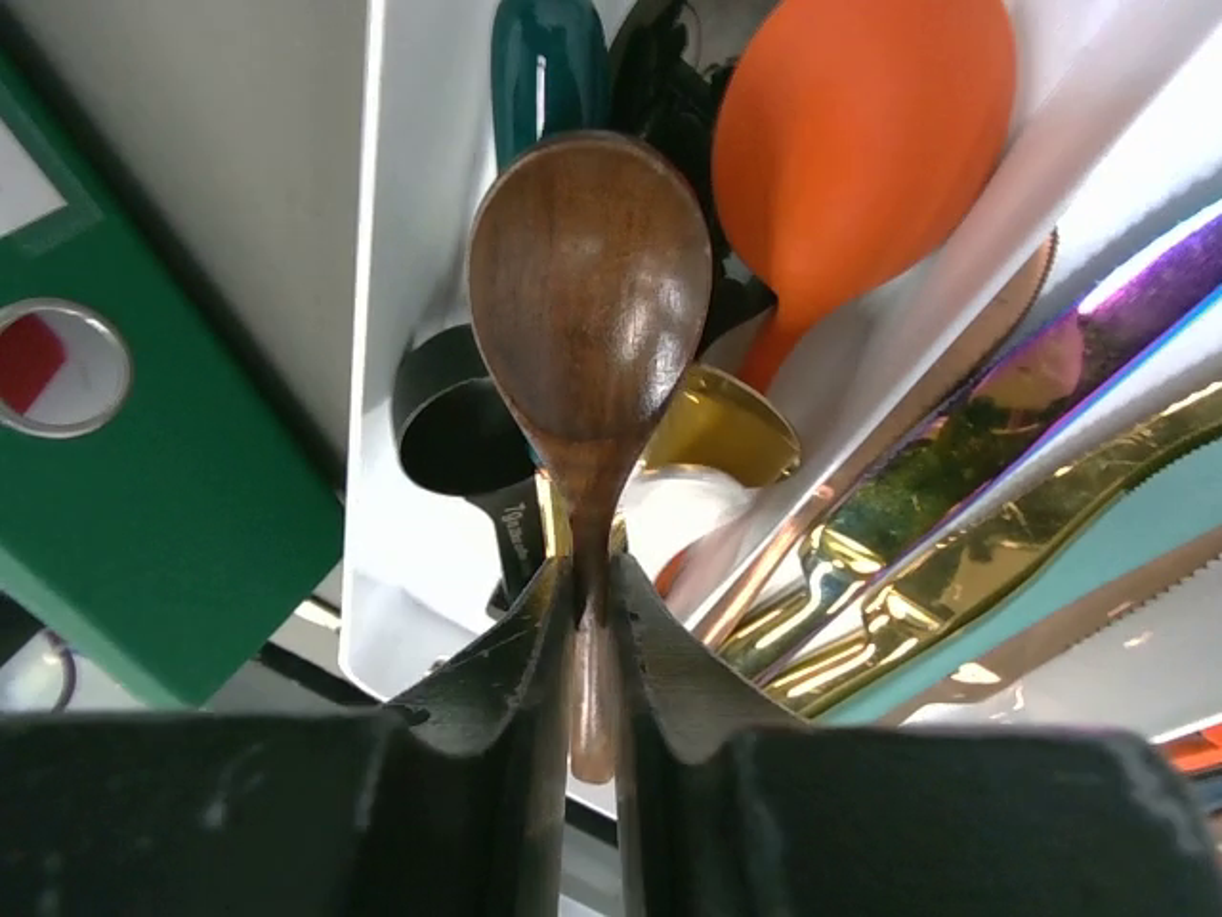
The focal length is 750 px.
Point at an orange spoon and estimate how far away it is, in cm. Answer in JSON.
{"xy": [860, 134], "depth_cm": 9.3}
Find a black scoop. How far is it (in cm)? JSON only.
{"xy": [461, 430], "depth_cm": 15.0}
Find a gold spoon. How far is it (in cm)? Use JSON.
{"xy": [736, 430], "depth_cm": 11.8}
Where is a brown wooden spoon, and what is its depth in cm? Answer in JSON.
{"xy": [589, 308], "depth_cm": 9.7}
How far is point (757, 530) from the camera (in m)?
0.17
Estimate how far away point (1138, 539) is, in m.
0.13
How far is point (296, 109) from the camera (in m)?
0.15
